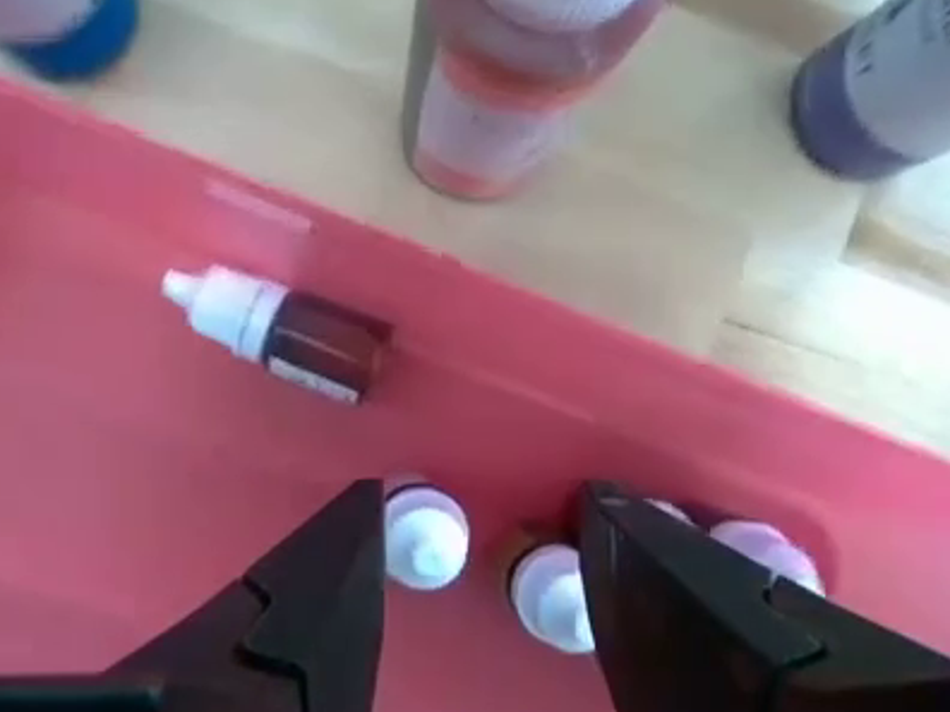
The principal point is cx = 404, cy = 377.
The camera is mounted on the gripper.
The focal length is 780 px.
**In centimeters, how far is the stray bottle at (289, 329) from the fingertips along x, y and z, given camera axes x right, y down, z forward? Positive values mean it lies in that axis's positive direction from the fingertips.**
(-3.7, -2.8, 5.1)

